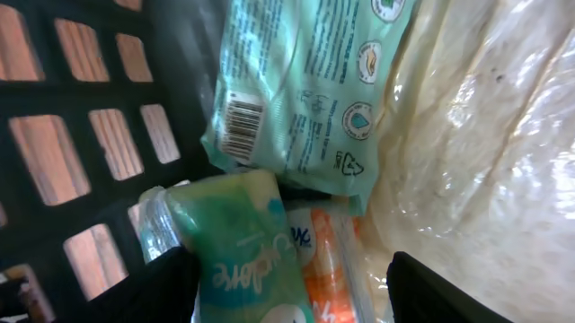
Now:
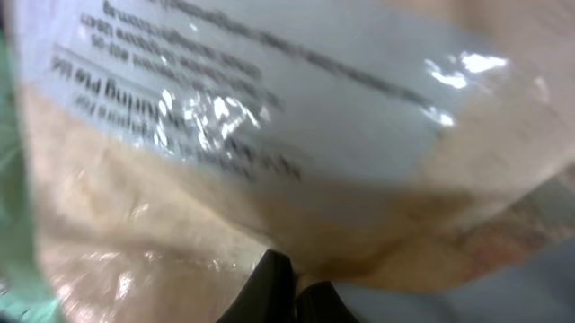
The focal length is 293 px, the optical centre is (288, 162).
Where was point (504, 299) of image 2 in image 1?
out of view
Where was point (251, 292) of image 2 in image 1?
on the gripper
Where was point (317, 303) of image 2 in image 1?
on the gripper
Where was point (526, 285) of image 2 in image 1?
out of view
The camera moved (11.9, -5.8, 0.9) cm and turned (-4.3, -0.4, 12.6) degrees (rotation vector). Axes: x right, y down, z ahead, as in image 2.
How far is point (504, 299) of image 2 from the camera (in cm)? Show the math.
In image 1: out of view, so can't triangulate
Depth by eye: about 10.2 cm
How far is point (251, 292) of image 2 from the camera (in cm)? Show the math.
In image 1: it moves with the camera, so can't triangulate
Depth by eye: about 6.6 cm
